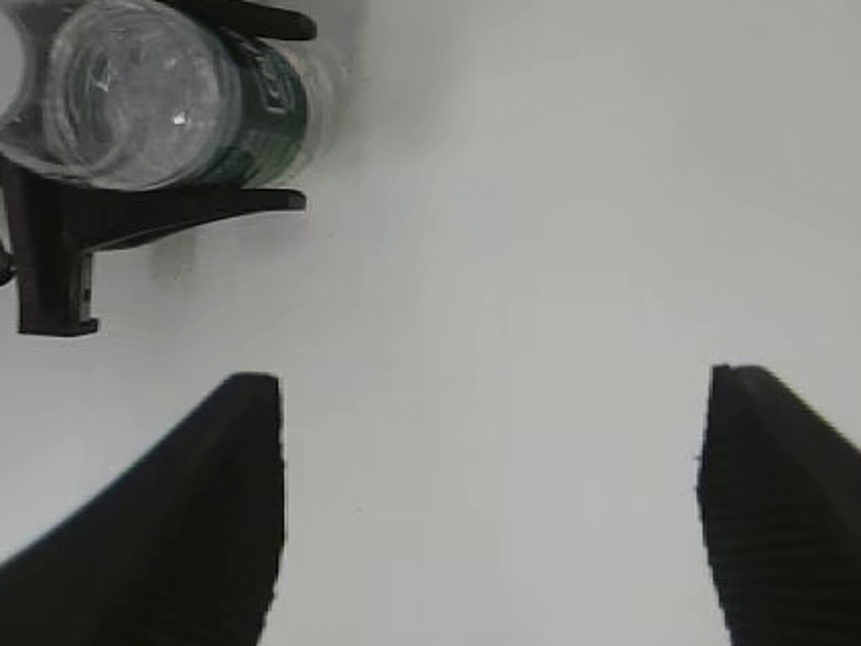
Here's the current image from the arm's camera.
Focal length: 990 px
As pictured, are the gripper fingers to the right or the left of the bottle @ x=157, y=106? Right
Is 300 mm of forward travel enough to carry the fingertips beyond the point where they line up with the bottle @ x=157, y=106? Yes
Can you tell me whether the dark green label @ x=267, y=118 is within 100 mm of the gripper's fingertips in a straight line? No
